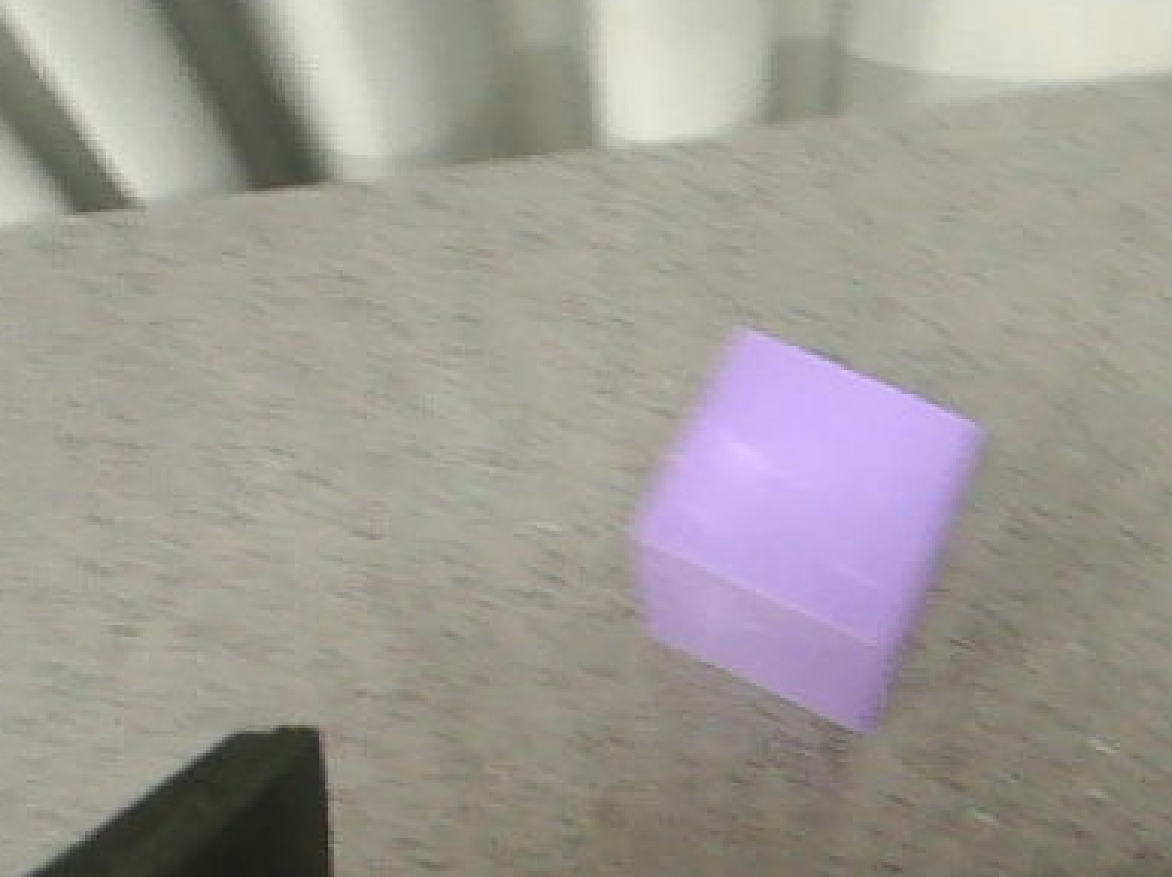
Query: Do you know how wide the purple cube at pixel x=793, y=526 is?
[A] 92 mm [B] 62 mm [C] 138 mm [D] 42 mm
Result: B
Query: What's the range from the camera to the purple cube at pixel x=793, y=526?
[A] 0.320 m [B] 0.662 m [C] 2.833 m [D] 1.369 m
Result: A
